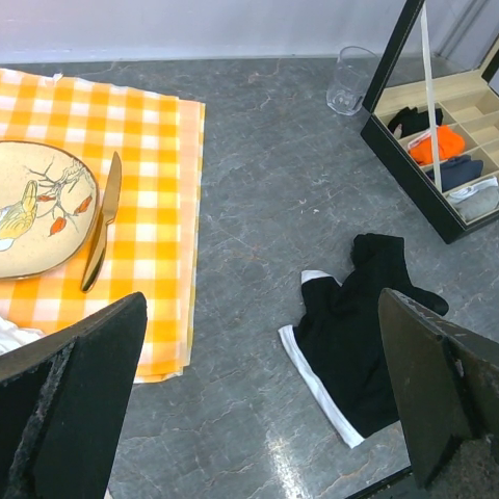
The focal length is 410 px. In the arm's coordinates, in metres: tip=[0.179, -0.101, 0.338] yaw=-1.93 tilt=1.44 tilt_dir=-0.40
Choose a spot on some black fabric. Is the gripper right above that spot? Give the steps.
Black fabric: pixel (338, 333)
Spot straight below the gripper: (189, 433)
Error right in the image ~ 0.164 m
Error up in the image ~ 0.112 m
Image right, in the arm's axes = (cos(yaw), sin(yaw)) = (cos(-1.93), sin(-1.93)) = (-0.352, -0.936)
Image up, in the arm's axes = (-sin(yaw), cos(yaw)) = (0.936, -0.352)
Move = error right * image right + error up * image up = 0.164 * (-0.352, -0.936) + 0.112 * (0.936, -0.352) = (0.047, -0.193) m
Goal = tip + move = (0.179, -0.101) + (0.047, -0.193) = (0.226, -0.294) m
Length of the move = sqrt(0.047**2 + (-0.193)**2) = 0.199 m
Lined up (within 0.02 m)? 0.199 >= 0.02, so no
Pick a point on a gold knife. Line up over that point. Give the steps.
Gold knife: pixel (107, 213)
Spot straight below the gripper: (189, 433)
Error right in the image ~ -0.129 m
Error up in the image ~ 0.254 m
Image right, in the arm's axes = (cos(yaw), sin(yaw)) = (cos(-1.93), sin(-1.93)) = (-0.352, -0.936)
Image up, in the arm's axes = (-sin(yaw), cos(yaw)) = (0.936, -0.352)
Move = error right * image right + error up * image up = -0.129 * (-0.352, -0.936) + 0.254 * (0.936, -0.352) = (0.283, 0.031) m
Goal = tip + move = (0.179, -0.101) + (0.283, 0.031) = (0.462, -0.070) m
Length of the move = sqrt(0.283**2 + 0.031**2) = 0.285 m
Lined up before the move (within 0.02 m)? 0.285 >= 0.02, so no
